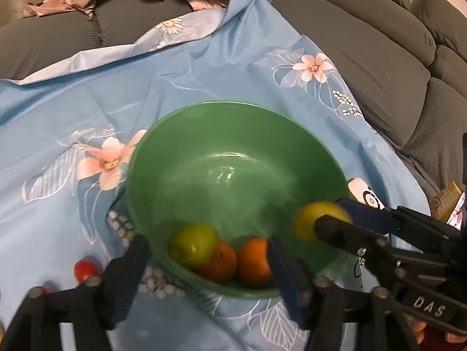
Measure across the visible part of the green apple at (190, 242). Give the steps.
Real span ≈ 3.5 cm
Edge pixels: (175, 235), (213, 254)
Span in the image = √((213 - 175)² + (254 - 235)²) = 42 px
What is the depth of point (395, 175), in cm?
37.1
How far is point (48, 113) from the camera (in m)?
0.310
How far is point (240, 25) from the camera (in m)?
0.490
